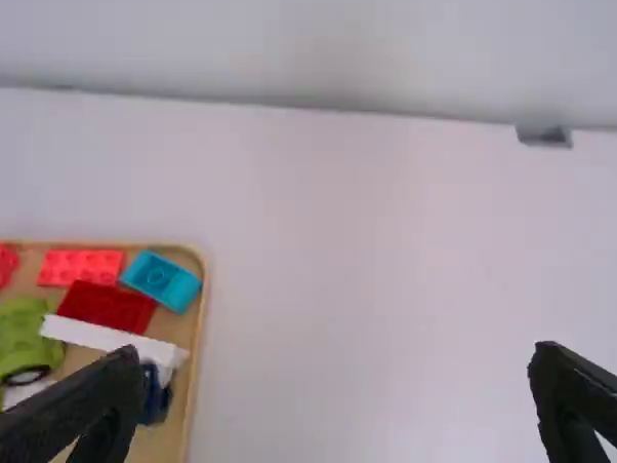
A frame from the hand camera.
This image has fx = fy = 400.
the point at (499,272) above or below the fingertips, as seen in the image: Above.
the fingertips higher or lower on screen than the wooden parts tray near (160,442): Higher.
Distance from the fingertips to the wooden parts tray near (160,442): 26.6 centimeters.
